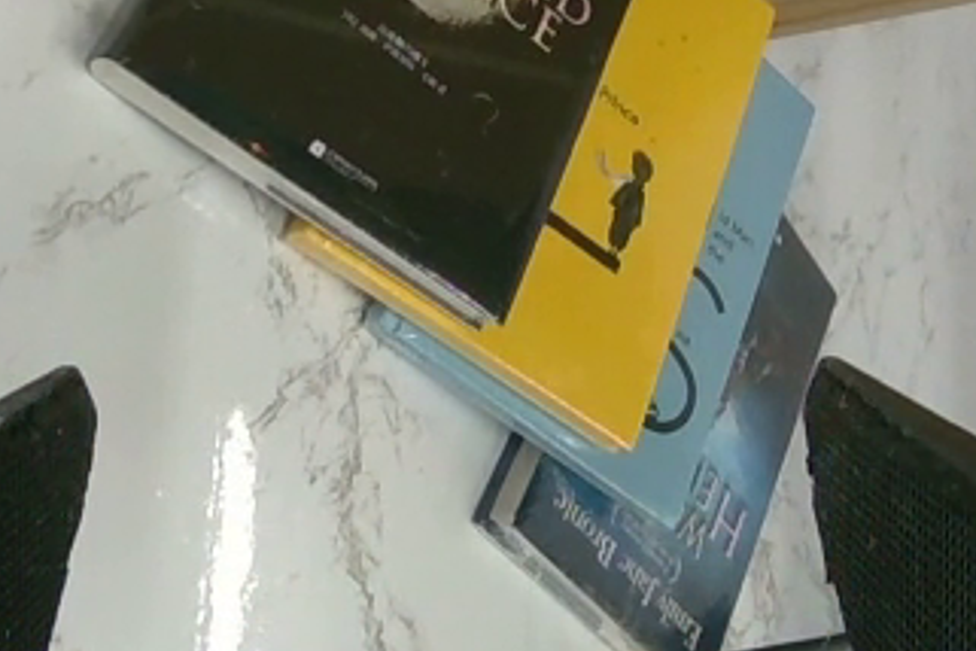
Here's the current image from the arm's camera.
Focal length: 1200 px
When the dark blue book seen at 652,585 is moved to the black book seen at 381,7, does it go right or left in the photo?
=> left
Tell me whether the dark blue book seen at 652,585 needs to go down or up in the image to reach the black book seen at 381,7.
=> up
